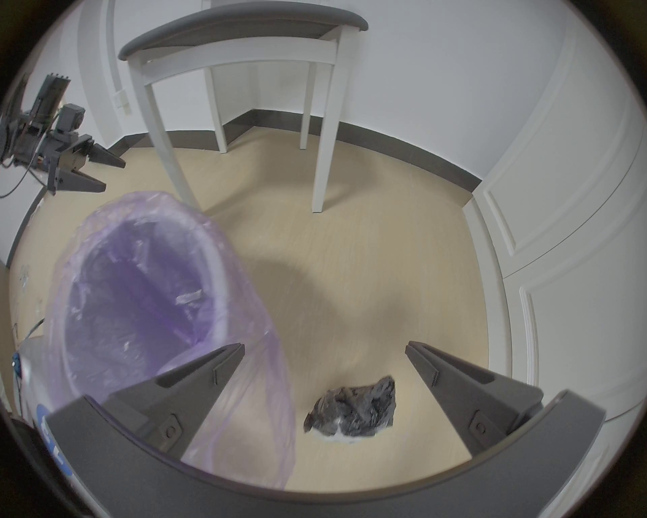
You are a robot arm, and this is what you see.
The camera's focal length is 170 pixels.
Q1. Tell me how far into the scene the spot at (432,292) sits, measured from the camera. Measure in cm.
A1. The spot at (432,292) sits about 41.3 cm away.

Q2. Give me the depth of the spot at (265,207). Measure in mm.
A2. I'd estimate 467 mm.

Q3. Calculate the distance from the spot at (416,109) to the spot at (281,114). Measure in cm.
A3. About 59.4 cm.

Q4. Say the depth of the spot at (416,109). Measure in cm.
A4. 52.1 cm, roughly.

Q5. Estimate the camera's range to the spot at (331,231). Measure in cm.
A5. Approximately 45.8 cm.

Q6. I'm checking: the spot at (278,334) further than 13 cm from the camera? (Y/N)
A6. Y.

